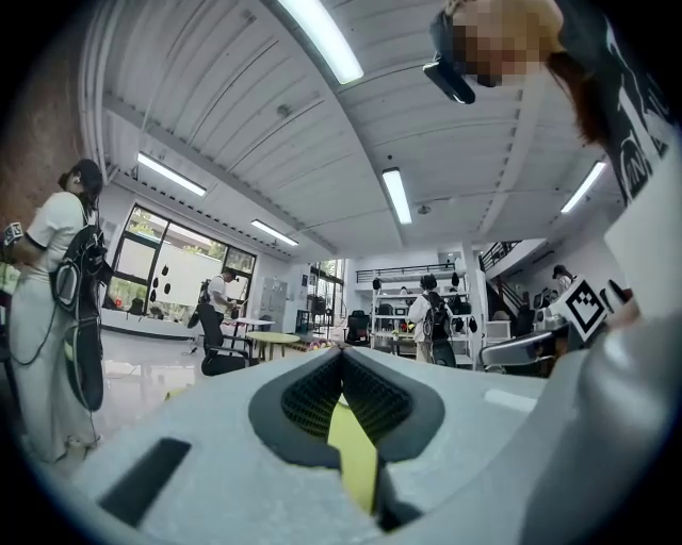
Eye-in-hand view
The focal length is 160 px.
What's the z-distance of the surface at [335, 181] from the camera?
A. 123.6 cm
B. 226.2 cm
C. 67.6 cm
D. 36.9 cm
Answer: B
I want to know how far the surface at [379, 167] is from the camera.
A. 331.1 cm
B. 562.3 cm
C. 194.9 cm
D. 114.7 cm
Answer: C
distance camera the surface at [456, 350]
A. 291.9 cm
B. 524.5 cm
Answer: A
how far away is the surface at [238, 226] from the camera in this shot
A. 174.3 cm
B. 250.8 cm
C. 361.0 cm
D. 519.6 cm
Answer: C
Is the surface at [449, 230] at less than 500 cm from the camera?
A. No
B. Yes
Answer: B
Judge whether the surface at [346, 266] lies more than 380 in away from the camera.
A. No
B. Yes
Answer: A
